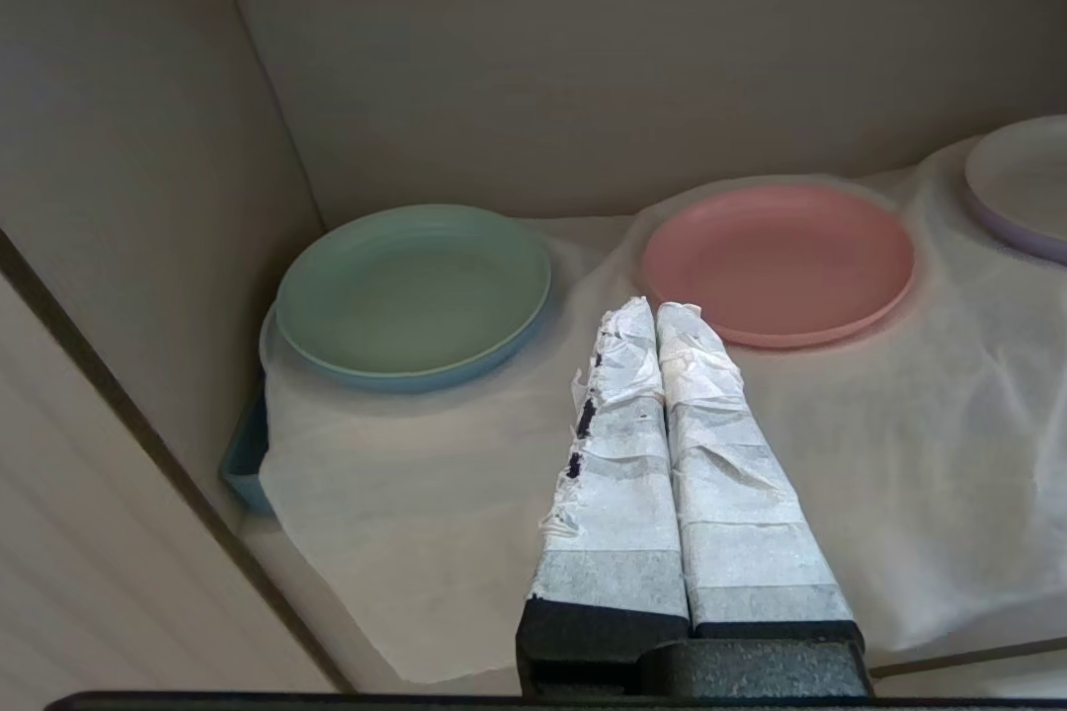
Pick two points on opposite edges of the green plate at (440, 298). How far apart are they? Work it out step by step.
True size: about 19.0 cm
Opposite edges: (276, 298), (547, 298)
Size in the image = 547 - 276 = 271 px
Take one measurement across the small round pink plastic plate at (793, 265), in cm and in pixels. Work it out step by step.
True size: about 20.0 cm
Opposite edges: (641, 272), (915, 261)
Size in the image = sqrt((915 - 641)^2 + (272 - 261)^2) = 274 px
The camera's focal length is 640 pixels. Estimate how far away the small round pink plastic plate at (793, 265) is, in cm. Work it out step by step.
Depth = focal length * true size / size in the image = 640 * 20.0 / 274 = 46.7 cm
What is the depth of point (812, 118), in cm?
63.8
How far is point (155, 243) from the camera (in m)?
0.371
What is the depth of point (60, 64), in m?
0.316
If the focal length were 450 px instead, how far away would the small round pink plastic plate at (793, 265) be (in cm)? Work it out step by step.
Depth = focal length * true size / size in the image = 450 * 20.0 / 274 = 32.8 cm
